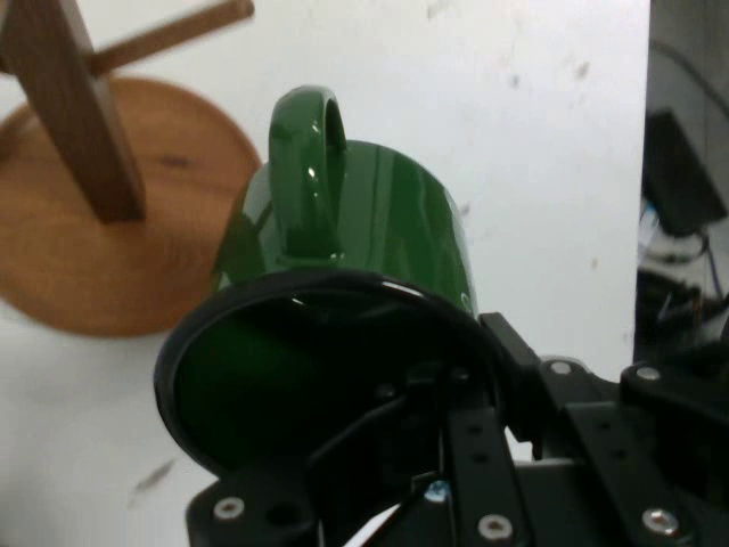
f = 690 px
### Could you work out the distance between the mug tree near (67, 113) and the green mug near (376, 228), in cm? Return JSON.
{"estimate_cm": 14.0}

### Hey, which is nearer the camera, the mug tree near (67, 113) or the green mug near (376, 228)? Return JSON.
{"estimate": "green mug"}

### Given the surface at (230, 416) and the surface at (181, 302), return the one farther from the camera. Return JSON.
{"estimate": "surface at (181, 302)"}

### Now find how far the surface at (65, 221) is from the surface at (230, 416). Measure in cm. Return JSON.
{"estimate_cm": 20.5}

### is the surface at (174, 83) further away than 70 cm from cam
Return JSON.
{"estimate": false}

### Estimate depth: the surface at (504, 96). Measure in cm. Return JSON.
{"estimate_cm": 44.0}

### Determine whether the surface at (65, 221) is positioned at a distance of less than 49 cm from the camera. Return JSON.
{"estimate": true}

### Distance of the surface at (302, 56) from the lens, in cm? Return JSON.
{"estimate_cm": 42.6}

